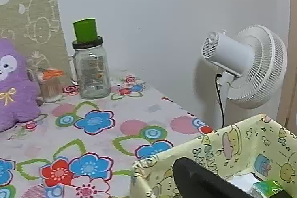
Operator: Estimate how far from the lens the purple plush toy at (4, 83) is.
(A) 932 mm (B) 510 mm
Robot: B
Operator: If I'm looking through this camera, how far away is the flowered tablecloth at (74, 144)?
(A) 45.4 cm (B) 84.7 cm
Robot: A
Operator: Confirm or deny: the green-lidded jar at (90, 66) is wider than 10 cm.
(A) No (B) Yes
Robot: A
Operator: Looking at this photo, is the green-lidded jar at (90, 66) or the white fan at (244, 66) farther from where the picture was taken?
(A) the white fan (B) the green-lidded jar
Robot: A
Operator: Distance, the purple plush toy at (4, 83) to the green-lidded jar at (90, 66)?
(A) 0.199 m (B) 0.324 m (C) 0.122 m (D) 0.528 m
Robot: A
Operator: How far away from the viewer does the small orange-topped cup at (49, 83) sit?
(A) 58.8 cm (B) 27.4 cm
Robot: A
